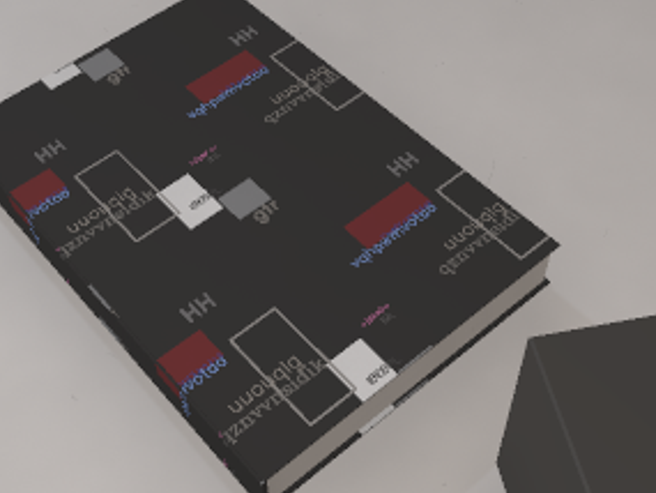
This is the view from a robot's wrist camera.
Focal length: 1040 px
**Question:** Does the point at (86, 65) or the point at (415, 270) sit farther from the camera?
**Answer:** point at (86, 65)

**Question:** Depth check: is the book seen at (254, 231) in front of the point at (475, 88) from the camera's point of view? True or false?
**Answer:** true

**Question:** Now find how far the book seen at (254, 231) is from the point at (281, 240). Report lengths in centimetres. Round it.
**Answer:** 1

**Question:** Checking: how far is the point at (84, 395) from my camera right now in centimetres? Round it.
**Answer:** 36

**Question:** How far does the camera sit from the point at (263, 378) in centimetres? Round it.
**Answer:** 34

**Question:** What depth would a depth sensor at the camera report for the point at (431, 293) in centimetres? Round it.
**Answer:** 36

**Question:** How far from the camera would you say the point at (281, 240) is in centimetres? Round it.
**Answer:** 37

**Question:** Report the point-to-point distance between the point at (475, 88) and the point at (415, 270). Report lengths in centimetres. Round it.
**Answer:** 12

